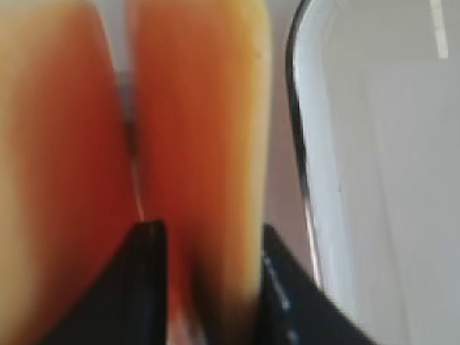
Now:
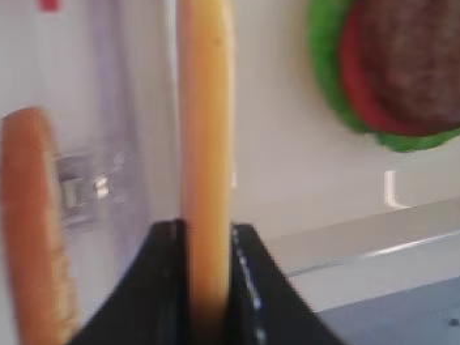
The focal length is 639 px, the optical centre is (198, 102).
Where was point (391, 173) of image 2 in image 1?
out of view
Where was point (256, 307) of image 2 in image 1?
on the gripper
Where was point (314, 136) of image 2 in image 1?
out of view
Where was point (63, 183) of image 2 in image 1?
out of view
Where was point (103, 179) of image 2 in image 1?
out of view
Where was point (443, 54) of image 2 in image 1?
out of view
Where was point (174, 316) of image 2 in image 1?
on the gripper
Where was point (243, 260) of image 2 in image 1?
on the gripper
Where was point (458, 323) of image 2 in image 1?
out of view
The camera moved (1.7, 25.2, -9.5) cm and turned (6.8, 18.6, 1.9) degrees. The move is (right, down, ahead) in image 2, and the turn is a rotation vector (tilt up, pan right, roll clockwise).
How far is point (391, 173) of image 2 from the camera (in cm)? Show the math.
Same point in image 1: out of view, so can't triangulate
Depth ≈ 33.3 cm
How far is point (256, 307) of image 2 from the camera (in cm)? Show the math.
Same point in image 1: it moves with the camera, so can't triangulate
Depth ≈ 8.6 cm
